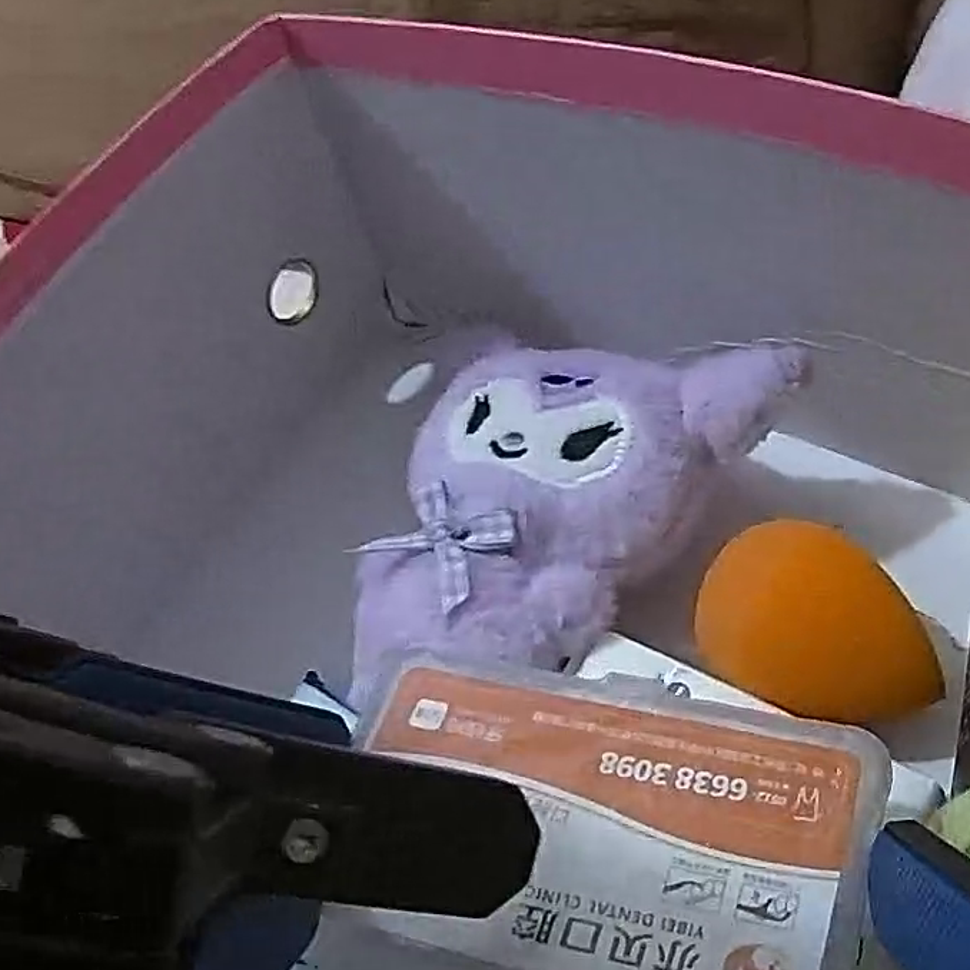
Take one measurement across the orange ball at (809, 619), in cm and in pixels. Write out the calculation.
Actual size ≈ 5.4 cm
Edges: (708, 569), (944, 686)
Size in the image = √((944 - 708)² + (686 - 569)²) = 263 px
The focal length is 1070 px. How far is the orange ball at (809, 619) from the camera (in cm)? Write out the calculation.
Depth = focal length · actual size / size in the image = 1070 · 5.4 / 263 = 22.0 cm
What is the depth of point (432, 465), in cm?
24.3
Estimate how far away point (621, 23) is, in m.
0.226
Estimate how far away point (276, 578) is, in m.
0.273
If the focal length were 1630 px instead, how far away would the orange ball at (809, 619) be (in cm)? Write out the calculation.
Depth = focal length · actual size / size in the image = 1630 · 5.4 / 263 = 33.5 cm
